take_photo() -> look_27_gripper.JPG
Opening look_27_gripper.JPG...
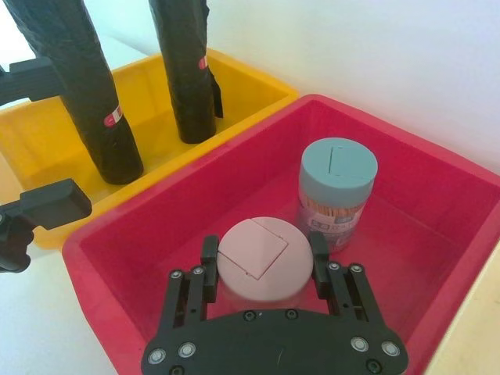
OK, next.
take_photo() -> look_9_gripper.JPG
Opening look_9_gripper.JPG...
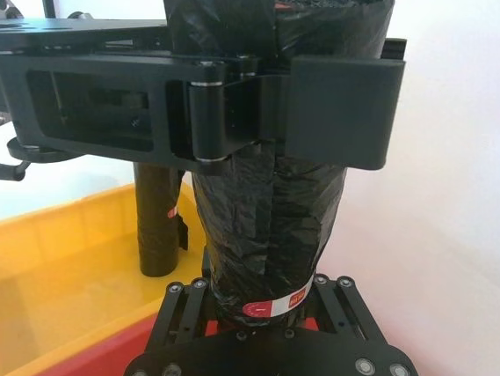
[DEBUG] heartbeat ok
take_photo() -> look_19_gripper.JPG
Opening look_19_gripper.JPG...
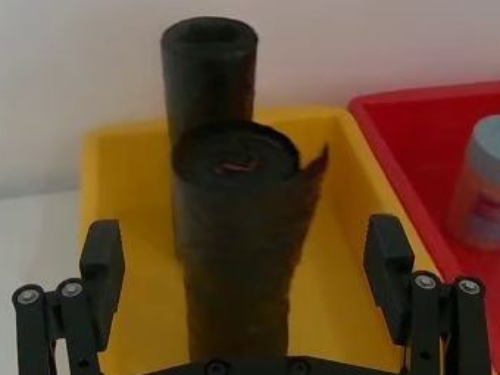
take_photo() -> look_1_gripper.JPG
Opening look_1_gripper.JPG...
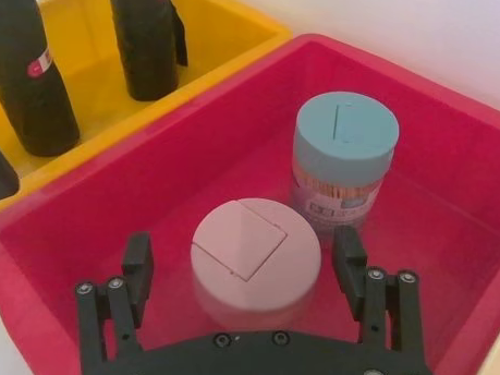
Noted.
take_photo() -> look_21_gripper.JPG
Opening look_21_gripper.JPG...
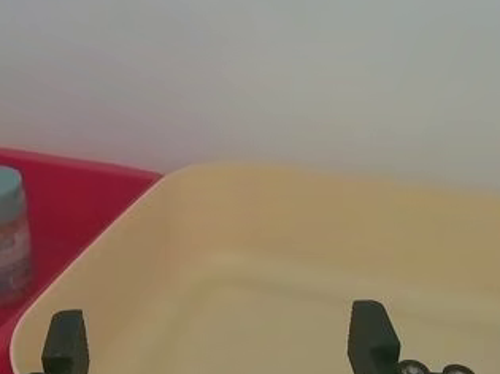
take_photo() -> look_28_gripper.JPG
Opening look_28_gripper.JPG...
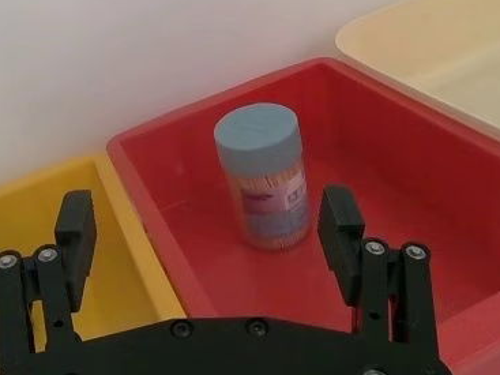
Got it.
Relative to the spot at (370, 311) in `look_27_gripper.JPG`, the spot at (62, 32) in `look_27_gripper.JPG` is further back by 0.067 m.
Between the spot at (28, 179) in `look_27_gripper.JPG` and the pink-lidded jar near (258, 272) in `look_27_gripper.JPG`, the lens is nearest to the pink-lidded jar near (258, 272) in `look_27_gripper.JPG`.
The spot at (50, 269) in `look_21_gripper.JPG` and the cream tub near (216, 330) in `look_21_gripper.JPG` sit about 0.130 m from each other.
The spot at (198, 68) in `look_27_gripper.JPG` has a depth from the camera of 0.283 m.
